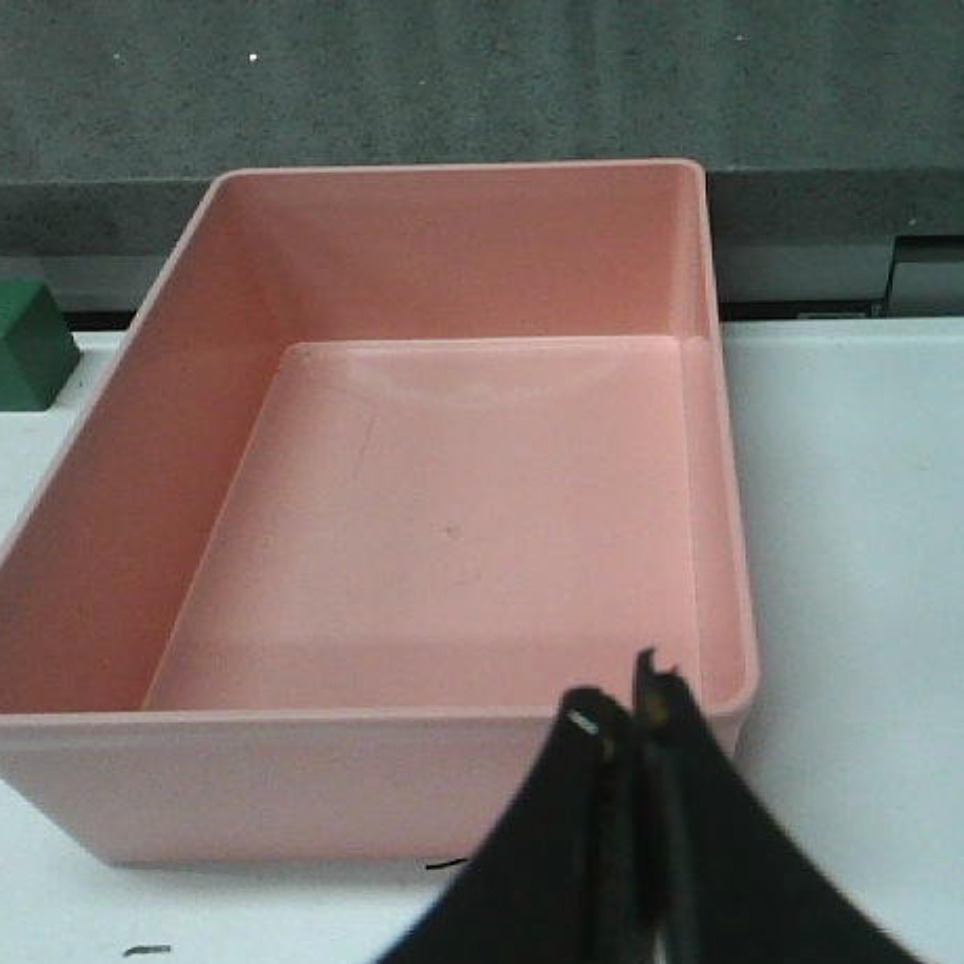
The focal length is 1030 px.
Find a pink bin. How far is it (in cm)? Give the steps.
Location: (383, 786)
Edges: (20, 524), (738, 504)
Apparent size = sqrt((738 - 20)^2 + (524 - 504)^2) = 718 px
True size: about 23.7 cm
Distance from the camera = focal length * true size / apparent size = 1030 * 23.7 / 718 = 34.0 cm
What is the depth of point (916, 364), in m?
0.554
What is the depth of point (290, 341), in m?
0.575
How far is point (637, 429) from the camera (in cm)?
52.1
